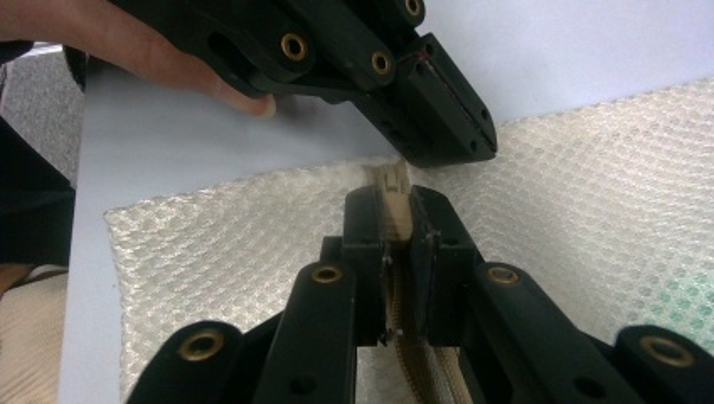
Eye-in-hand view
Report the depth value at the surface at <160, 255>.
11.3 cm

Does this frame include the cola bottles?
no

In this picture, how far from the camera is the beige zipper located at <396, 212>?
9.4 cm

